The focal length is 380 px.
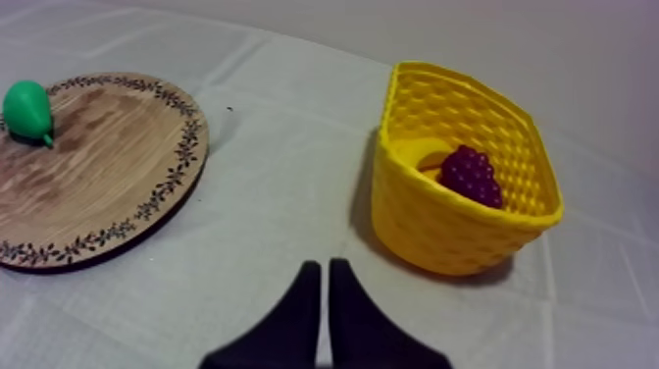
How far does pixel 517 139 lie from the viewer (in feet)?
1.33

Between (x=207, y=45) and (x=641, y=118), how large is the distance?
0.81m

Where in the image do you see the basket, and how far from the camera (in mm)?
(442, 227), 280 mm

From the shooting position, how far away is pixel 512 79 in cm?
59.4

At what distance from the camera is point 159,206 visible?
1.005 ft

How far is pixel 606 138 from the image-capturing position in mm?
610

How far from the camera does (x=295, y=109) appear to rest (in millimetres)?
468

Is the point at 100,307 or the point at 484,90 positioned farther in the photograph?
the point at 484,90

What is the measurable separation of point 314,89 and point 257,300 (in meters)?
0.32

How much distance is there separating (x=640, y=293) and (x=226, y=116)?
58.8 cm

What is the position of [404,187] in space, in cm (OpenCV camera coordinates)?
(4.7, 0.1, 27.8)

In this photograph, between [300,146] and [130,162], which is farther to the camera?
[300,146]

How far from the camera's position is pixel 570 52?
0.54 m

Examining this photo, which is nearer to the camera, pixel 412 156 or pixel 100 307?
pixel 100 307

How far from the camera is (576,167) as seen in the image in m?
0.56

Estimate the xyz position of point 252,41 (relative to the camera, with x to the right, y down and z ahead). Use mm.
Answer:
(-143, -236, 581)

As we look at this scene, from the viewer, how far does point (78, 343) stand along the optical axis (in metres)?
0.21

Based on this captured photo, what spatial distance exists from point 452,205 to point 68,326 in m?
0.30
